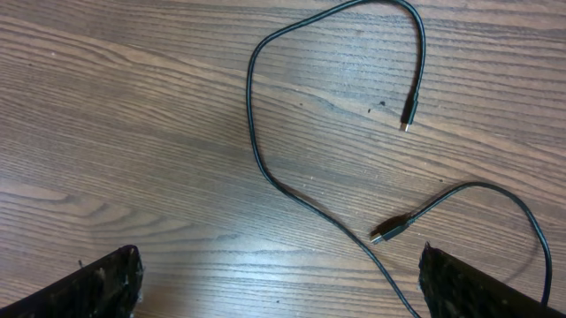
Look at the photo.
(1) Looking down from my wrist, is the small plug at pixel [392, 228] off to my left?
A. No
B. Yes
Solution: A
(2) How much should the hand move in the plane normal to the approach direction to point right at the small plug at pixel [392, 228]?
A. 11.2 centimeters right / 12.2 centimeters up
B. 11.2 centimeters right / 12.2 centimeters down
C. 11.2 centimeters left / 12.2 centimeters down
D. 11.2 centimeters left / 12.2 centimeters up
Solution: B
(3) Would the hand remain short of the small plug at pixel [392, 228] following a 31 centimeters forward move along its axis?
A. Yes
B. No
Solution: B
